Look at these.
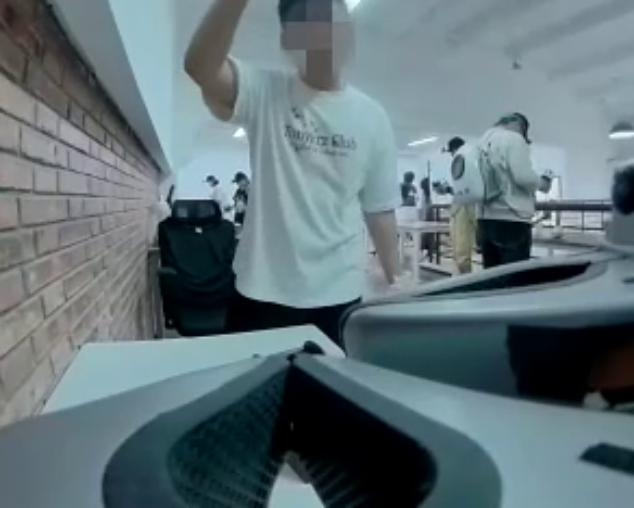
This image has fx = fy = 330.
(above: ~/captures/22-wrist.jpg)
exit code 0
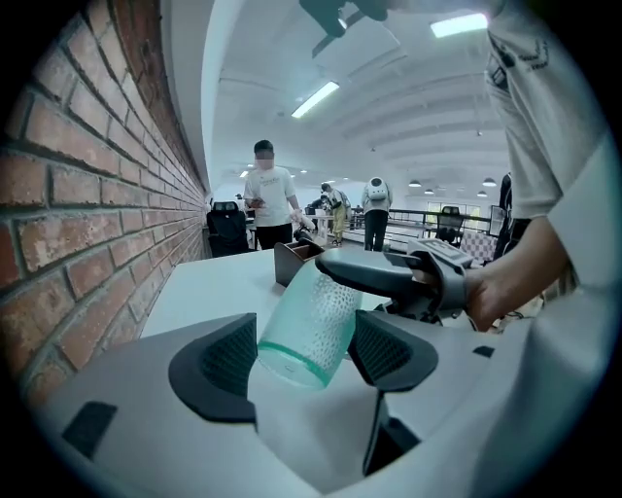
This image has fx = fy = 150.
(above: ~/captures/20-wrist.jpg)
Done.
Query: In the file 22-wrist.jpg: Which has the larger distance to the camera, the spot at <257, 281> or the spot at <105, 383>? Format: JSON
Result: {"result": "spot at <257, 281>"}
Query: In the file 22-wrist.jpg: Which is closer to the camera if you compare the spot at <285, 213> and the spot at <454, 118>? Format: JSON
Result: {"result": "spot at <285, 213>"}
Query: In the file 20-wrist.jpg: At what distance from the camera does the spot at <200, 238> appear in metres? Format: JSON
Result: {"result_m": 1.42}
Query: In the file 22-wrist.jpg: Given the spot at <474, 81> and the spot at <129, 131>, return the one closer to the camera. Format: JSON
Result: {"result": "spot at <129, 131>"}
